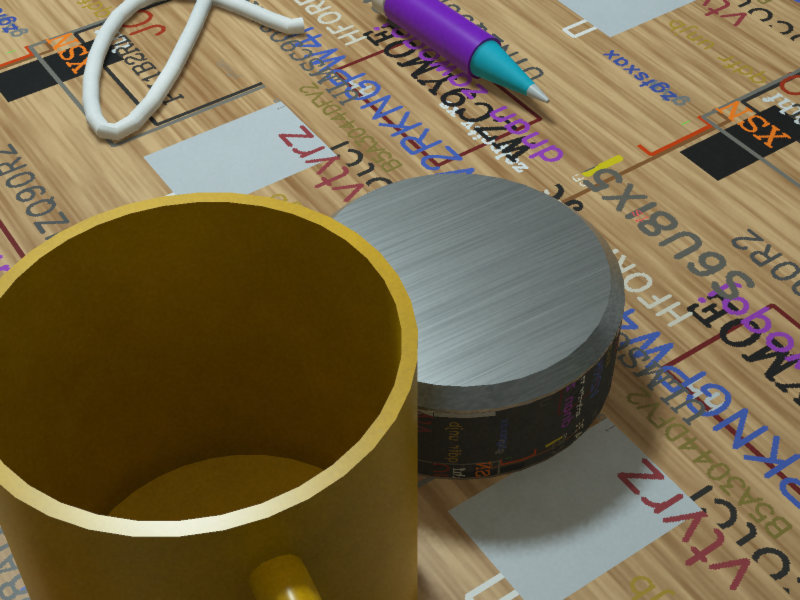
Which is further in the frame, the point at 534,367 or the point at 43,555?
the point at 534,367

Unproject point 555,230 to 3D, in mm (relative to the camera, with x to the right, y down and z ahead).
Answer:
(41, -18, 334)

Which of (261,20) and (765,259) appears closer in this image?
(765,259)

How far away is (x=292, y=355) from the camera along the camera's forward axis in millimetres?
291

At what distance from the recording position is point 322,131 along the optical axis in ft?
1.378

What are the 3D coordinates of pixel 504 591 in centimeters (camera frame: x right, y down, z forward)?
(2.4, 6.8, 29.8)

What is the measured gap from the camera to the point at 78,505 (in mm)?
295

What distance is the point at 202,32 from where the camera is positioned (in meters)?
0.461

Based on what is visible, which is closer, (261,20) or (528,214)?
(528,214)

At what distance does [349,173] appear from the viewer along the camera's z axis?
405mm

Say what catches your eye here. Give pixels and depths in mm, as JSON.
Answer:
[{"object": "marker", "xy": [459, 42], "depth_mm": 432}]

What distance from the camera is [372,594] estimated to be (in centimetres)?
24.7

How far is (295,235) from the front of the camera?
26.3 centimetres

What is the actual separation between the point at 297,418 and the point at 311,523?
94 millimetres

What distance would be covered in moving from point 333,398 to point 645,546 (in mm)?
84

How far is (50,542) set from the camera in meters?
0.215

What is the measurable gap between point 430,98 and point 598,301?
14.1cm

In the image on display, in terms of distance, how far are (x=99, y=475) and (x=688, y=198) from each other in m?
0.200
